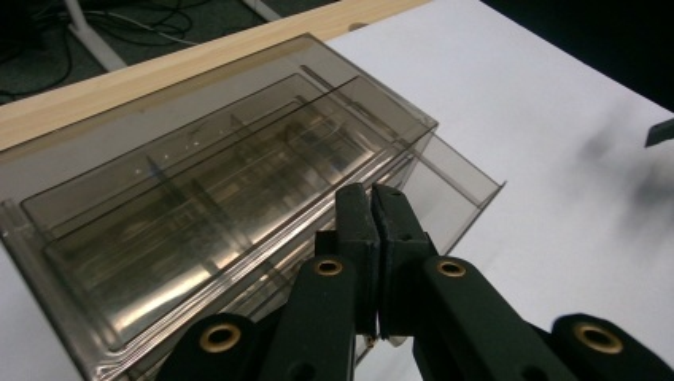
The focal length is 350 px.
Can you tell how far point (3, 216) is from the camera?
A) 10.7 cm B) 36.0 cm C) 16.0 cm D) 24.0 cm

C) 16.0 cm

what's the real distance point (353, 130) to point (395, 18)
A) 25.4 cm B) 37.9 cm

B) 37.9 cm

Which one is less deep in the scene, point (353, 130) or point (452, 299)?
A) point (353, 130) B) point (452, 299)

B) point (452, 299)

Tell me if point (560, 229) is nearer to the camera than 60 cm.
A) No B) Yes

B) Yes

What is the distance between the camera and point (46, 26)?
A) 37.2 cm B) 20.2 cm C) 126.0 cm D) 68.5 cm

C) 126.0 cm

